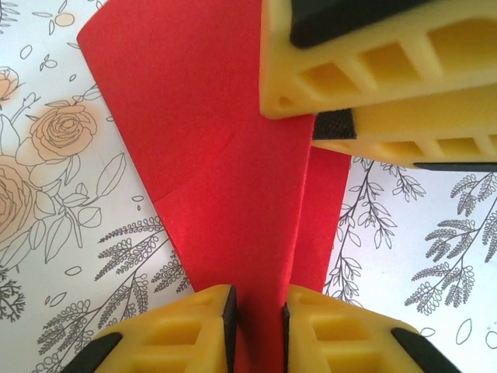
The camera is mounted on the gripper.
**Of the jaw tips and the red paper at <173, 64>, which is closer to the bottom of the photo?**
The jaw tips

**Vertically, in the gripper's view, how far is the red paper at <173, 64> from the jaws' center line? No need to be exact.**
Up 6 centimetres

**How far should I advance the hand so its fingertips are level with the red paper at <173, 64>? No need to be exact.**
7 centimetres

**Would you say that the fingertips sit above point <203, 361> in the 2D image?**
Yes

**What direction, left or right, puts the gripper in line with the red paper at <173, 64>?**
Left

